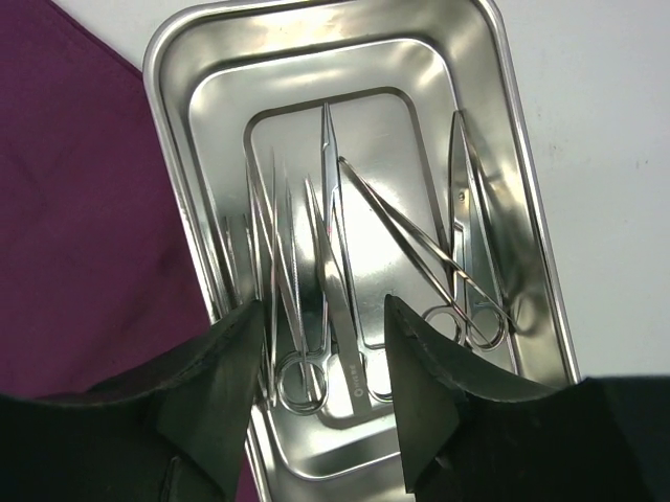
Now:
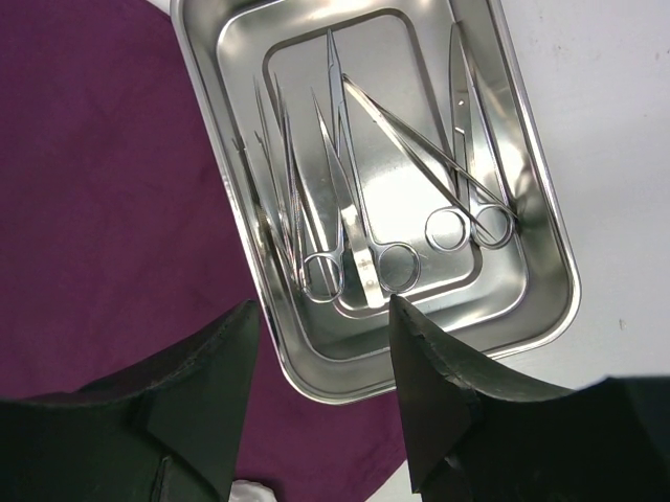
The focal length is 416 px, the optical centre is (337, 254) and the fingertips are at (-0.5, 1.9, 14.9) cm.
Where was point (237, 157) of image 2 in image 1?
[209, 238]
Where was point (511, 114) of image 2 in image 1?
[510, 209]
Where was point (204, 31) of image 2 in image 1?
[176, 86]
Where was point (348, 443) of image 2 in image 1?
out of view
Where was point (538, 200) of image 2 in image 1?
[534, 298]
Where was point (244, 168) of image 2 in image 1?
[217, 255]
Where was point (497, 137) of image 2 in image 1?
[496, 233]
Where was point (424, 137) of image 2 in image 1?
[421, 231]
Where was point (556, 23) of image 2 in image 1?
[552, 122]
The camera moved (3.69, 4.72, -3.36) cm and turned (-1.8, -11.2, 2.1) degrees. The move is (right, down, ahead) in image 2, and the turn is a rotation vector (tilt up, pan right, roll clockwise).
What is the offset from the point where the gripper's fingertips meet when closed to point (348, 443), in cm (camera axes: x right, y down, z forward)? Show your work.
Same point in image 1: out of view, so can't triangulate
Depth: about 26.4 cm
Right of the camera: about 0.7 cm
Down from the camera: about 12.2 cm
From the fingertips = (right, down, depth) - fingertips = (0.7, 12.2, 26.4) - (-0.5, 1.9, 14.9) = (1.2, 10.3, 11.5) cm
Is that point where the fingertips would close? no
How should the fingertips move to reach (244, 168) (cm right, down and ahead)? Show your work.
Same point in image 1: (217, 255)
Lens distortion: small
Without the rotation = (217, 255) rotated by (1.8, 11.2, -2.1) degrees = (301, 245)
Parallax in y = 245 - 168 = 77 px
Pixels from centre = 245 - 254 = -9 px
Depth = (focal length * move down - pixels from centre * move ahead) / parallax = (416 * 4.72 - (-9) * (-3.36)) / 77 = (1963.52 - 30.24) / 77 = 1933.28 / 77 = 25.1 cm
Right of the camera = (x - centre x) * depth / focal length = (244 - 337) * 25.1 / 416 = -5.6 cm
Down from the camera = (y - centre y) * depth / focal length = (168 - 254) * 25.1 / 416 = -5.2 cm
From the fingertips = (right, down, depth) - fingertips = (-5.6, -5.2, 25.1) - (-0.5, 1.9, 14.9) = (-5.1, -7.1, 10.2) cm
Is that point where the fingertips would close? no
